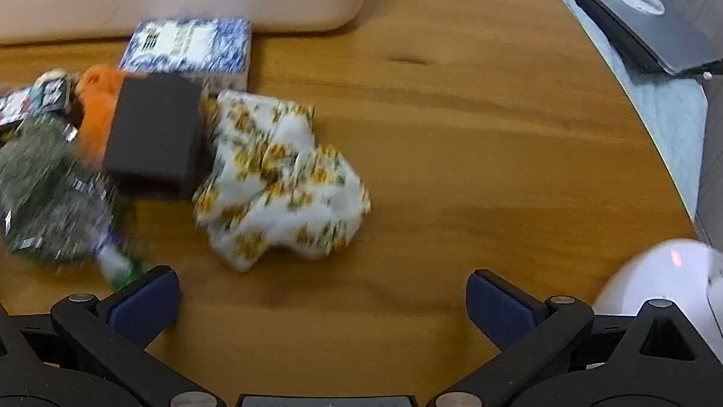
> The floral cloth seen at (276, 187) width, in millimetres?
59 mm
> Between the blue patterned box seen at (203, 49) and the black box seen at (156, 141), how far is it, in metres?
0.07 m
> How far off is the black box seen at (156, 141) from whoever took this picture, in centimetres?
15 cm
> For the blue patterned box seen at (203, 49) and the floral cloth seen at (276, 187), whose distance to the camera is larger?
the blue patterned box
